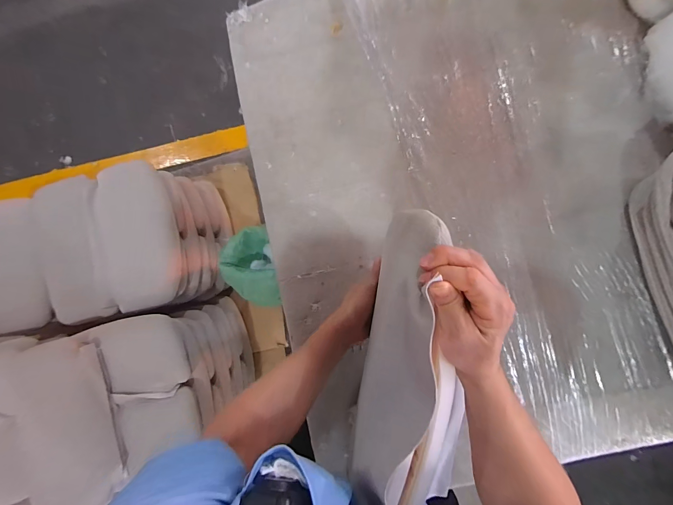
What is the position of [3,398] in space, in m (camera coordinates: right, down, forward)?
(-0.907, 0.399, 0.866)

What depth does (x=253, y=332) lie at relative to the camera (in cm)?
126.7

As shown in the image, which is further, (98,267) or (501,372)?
(98,267)

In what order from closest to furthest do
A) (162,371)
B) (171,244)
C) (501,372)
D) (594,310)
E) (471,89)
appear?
(501,372), (594,310), (471,89), (162,371), (171,244)

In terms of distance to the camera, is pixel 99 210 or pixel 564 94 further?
pixel 99 210

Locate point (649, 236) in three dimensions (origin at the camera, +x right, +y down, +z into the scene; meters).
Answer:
(0.480, -0.025, 0.487)

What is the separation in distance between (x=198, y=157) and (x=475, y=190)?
1335mm

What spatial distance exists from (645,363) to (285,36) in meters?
0.893

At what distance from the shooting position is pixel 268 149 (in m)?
0.631

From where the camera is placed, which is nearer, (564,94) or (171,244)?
(564,94)

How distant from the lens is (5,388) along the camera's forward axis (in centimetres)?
87.5

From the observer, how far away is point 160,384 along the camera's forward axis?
2.727 ft

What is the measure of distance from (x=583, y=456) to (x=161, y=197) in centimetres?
112.7

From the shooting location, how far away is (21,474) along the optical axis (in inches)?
33.09

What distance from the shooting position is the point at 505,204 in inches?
22.40

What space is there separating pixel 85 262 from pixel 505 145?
1175 mm

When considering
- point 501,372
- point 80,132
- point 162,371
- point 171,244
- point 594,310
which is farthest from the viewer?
point 80,132

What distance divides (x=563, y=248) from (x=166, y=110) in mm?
1662

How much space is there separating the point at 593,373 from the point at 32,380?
131.7 cm

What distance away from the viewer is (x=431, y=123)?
23.66 inches

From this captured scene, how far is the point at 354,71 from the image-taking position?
2.047ft

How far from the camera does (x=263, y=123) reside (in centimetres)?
63.0

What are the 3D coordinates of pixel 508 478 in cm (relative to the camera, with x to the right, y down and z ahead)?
(18.6, 24.4, 34.3)
